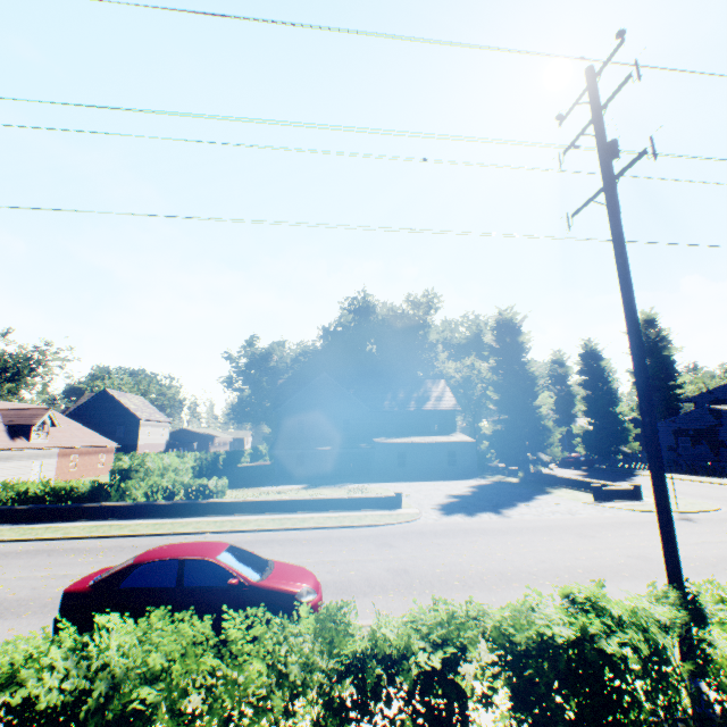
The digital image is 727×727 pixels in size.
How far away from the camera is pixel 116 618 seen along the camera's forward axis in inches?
168

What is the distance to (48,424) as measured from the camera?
1363 inches

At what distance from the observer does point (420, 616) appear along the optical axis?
459 cm

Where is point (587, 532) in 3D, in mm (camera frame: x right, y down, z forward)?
(9166, 6892, 14852)

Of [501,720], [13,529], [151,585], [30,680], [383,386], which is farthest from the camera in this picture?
[383,386]

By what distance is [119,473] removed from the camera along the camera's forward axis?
20266 mm

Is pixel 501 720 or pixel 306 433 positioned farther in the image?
pixel 306 433

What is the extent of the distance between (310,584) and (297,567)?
856mm

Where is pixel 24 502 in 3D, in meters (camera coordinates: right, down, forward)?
(-17.45, 7.16, 18.70)

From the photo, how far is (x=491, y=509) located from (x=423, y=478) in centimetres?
1543

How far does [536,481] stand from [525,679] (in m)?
30.7

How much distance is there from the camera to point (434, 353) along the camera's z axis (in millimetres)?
56219

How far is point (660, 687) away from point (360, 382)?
41978mm

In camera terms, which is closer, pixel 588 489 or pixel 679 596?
pixel 679 596

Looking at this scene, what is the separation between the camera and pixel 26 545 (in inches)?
555

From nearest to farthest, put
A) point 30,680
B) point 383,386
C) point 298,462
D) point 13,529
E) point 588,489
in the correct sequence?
point 30,680, point 13,529, point 588,489, point 298,462, point 383,386

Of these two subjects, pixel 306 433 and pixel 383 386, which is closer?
pixel 306 433

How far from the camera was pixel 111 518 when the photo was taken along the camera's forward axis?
60.0 ft

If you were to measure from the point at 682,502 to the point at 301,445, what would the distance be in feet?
93.1

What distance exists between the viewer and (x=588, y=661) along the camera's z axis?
4.13 metres

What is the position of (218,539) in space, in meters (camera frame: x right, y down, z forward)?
(-5.85, 7.09, 14.69)

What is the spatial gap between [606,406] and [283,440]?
126ft

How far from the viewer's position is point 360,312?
5897 centimetres
